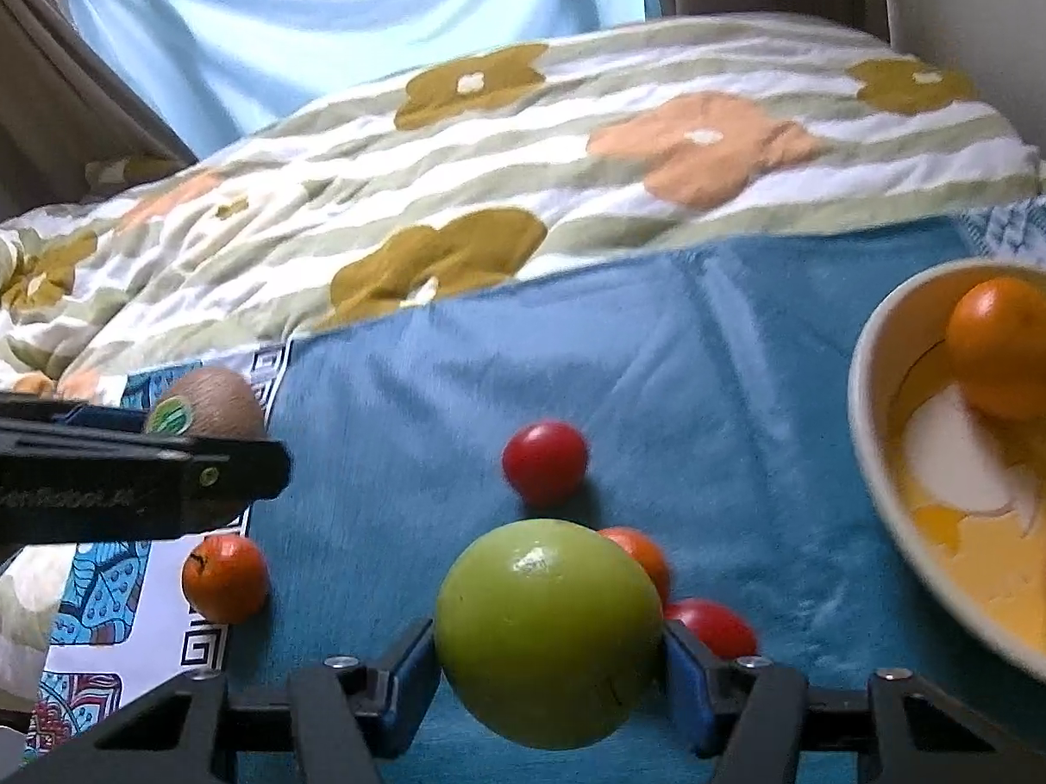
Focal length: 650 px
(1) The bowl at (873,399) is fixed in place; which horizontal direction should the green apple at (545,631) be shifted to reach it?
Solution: right
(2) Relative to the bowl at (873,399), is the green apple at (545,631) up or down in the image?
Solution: down
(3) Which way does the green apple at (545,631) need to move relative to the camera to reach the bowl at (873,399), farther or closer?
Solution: farther
